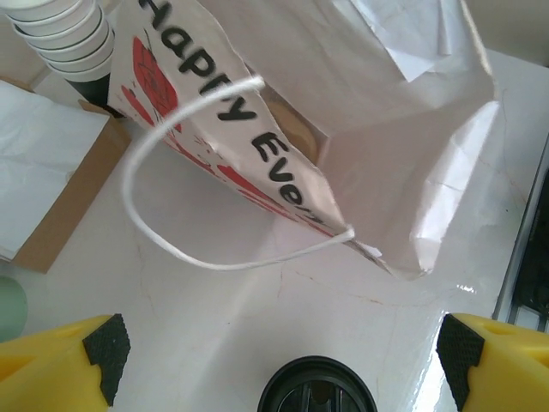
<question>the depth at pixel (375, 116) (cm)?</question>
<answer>The camera is 27.8 centimetres from pixel (375, 116).</answer>
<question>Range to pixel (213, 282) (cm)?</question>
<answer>About 39.4 centimetres.</answer>
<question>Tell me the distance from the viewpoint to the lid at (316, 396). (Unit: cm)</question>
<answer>Somewhere near 24.1 centimetres.</answer>
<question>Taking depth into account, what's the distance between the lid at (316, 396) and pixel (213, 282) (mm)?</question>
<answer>Estimated: 190 millimetres.</answer>
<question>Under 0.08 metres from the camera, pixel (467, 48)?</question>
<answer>No.</answer>
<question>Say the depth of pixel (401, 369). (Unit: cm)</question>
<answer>Maybe 35.1 centimetres.</answer>
